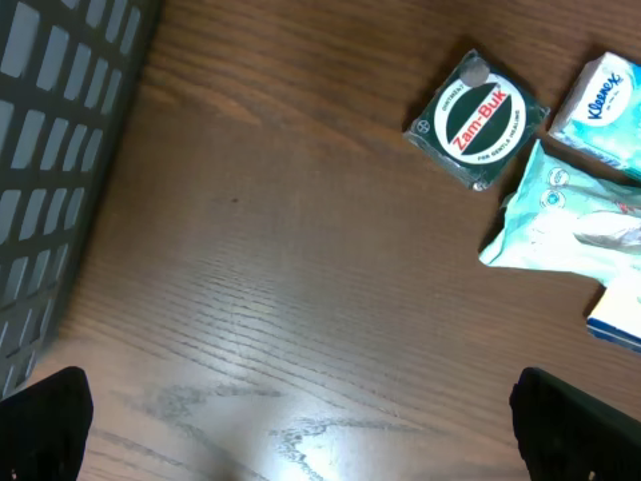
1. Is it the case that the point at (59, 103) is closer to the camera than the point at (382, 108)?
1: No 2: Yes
2: Yes
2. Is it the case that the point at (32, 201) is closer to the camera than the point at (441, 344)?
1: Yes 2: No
1: Yes
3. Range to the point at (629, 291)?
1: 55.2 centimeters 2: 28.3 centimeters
2: 28.3 centimeters
